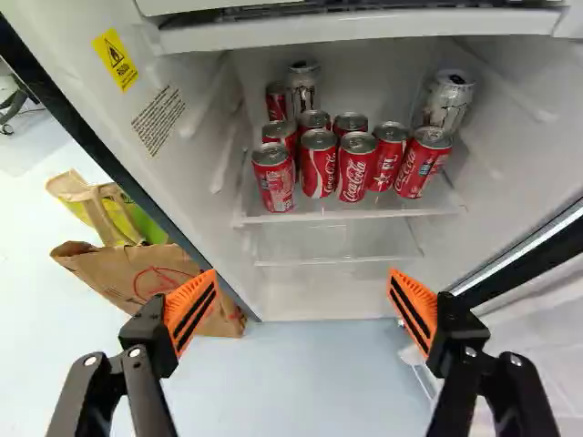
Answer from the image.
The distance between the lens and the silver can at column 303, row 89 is 36.5 cm.
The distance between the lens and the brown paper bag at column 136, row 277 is 49.7 cm.
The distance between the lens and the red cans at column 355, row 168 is 31.5 cm.
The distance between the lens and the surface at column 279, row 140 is 32.6 cm.
